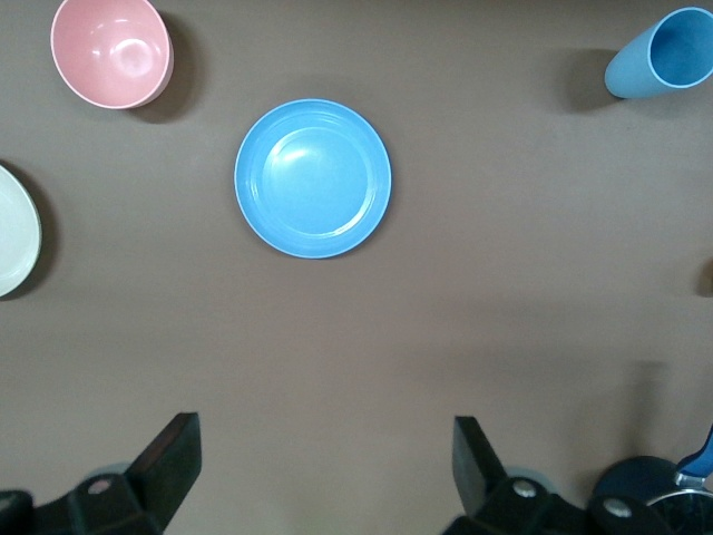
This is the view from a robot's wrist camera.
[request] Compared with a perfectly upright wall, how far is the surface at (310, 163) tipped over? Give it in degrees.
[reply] about 90 deg
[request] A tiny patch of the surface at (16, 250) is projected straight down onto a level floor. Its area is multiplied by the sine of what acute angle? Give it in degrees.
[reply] about 87 deg
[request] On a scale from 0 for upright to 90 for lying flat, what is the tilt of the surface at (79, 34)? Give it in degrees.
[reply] about 39 deg
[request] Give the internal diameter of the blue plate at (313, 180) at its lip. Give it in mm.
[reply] about 186 mm
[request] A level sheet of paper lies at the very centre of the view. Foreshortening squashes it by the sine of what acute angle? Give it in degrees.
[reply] about 81 deg
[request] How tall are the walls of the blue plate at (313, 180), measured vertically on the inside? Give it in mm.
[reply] about 13 mm
